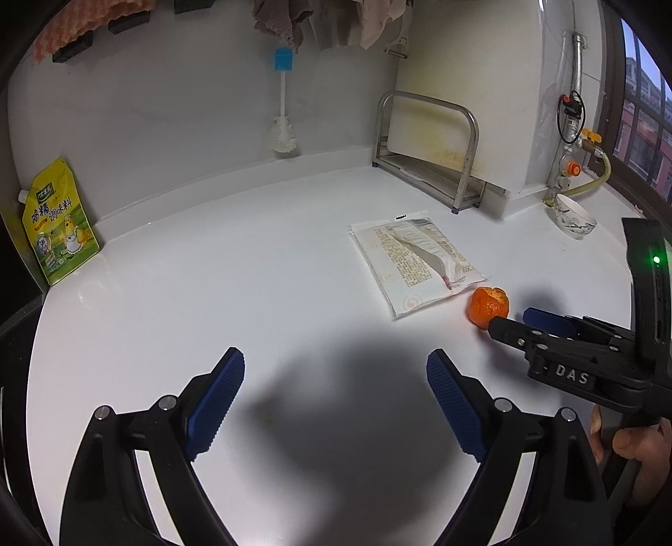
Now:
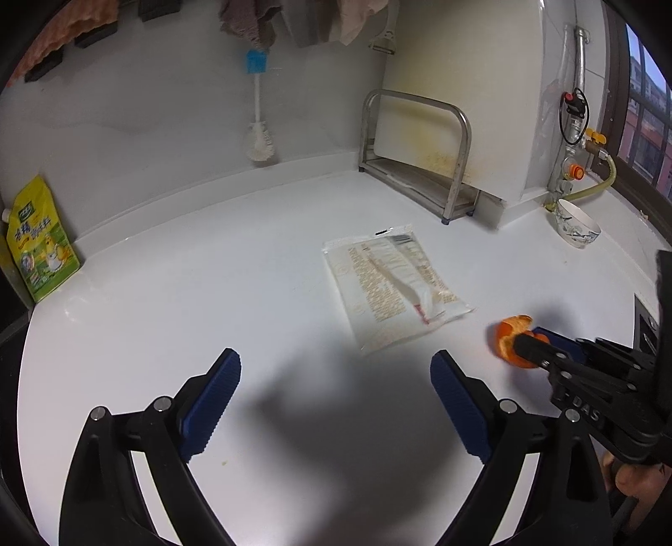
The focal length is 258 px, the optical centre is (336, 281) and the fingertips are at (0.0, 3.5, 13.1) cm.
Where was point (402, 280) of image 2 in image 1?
[427, 251]
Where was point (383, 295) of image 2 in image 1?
[411, 265]
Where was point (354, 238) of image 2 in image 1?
[376, 222]
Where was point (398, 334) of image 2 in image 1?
[426, 297]
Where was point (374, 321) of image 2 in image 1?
[406, 286]
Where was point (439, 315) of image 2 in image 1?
[460, 280]
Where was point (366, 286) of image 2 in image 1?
[394, 258]
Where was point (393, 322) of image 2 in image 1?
[422, 287]
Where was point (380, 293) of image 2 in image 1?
[408, 263]
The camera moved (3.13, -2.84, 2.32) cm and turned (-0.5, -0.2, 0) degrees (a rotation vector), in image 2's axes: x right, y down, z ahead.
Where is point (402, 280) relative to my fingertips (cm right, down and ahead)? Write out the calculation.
Match in image 1: (427, 251)
Lens distortion: too large to triangulate
Depth by eye ≈ 20.2 cm
Right of the camera = (x − centre x) × depth / focal length = (402 − 336) × 20.2 / 258 = 5.2 cm
Down from the camera = (y − centre y) × depth / focal length = (280 − 281) × 20.2 / 258 = -0.1 cm
Offset = (right, down, depth) − fingertips = (5.2, -0.1, 20.2) − (0.0, 3.5, 13.1) = (5.2, -3.6, 7.1) cm
Would the fingertips close on that exact spot? no
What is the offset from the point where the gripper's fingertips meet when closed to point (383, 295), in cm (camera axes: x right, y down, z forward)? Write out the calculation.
Match in image 1: (411, 265)
Lens distortion: small
Without the rotation = (411, 265) rotated by (0.5, 0.2, 0) degrees = (412, 263)
Disparity in y = 263 − 295 = -32 px
Pixels from centre = 263 − 281 = -18 px
Depth = (focal length × move down − pixels from centre × move ahead) / disparity = (258 × (-2.84) − (-18) × 2.32) / (-32) = (-732.72 − (-41.76)) / (-32) = -690.96 / (-32) = 21.6 cm
Right of the camera = (x − centre x) × depth / focal length = (383 − 336) × 21.6 / 258 = 3.9 cm
Down from the camera = (y − centre y) × depth / focal length = (295 − 281) × 21.6 / 258 = 1.2 cm
Offset = (right, down, depth) − fingertips = (3.9, 1.2, 21.6) − (0.0, 3.5, 13.1) = (3.9, -2.3, 8.5) cm
Would the fingertips close on that exact spot? no
